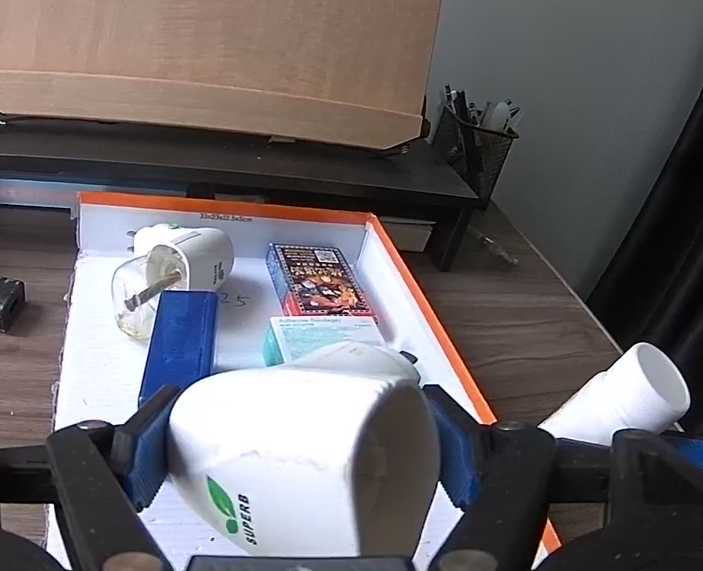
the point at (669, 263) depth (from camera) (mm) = 771
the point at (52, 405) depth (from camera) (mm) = 274
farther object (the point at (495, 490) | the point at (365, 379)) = point at (365, 379)
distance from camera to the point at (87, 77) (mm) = 373
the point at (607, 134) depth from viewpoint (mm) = 741
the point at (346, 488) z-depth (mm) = 92
